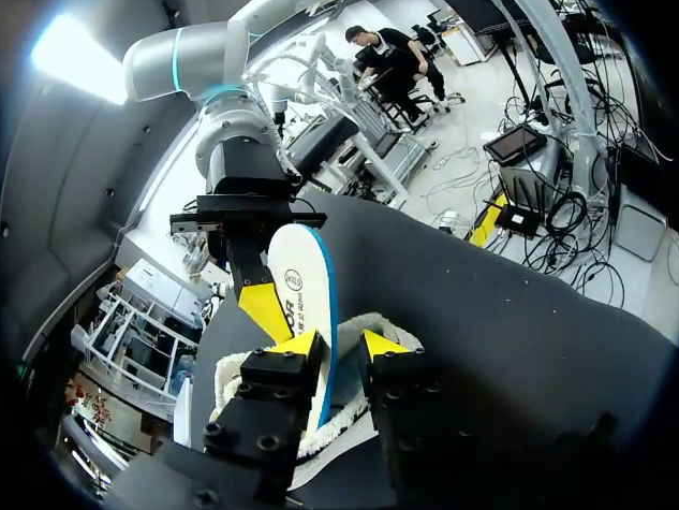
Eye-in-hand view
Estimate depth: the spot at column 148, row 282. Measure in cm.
about 291.1 cm
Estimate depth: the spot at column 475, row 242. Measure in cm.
about 92.1 cm
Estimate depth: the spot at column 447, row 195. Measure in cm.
about 129.4 cm
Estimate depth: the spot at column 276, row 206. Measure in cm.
about 18.5 cm
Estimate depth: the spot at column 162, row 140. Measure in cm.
about 286.6 cm
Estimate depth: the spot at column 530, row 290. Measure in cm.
about 11.2 cm
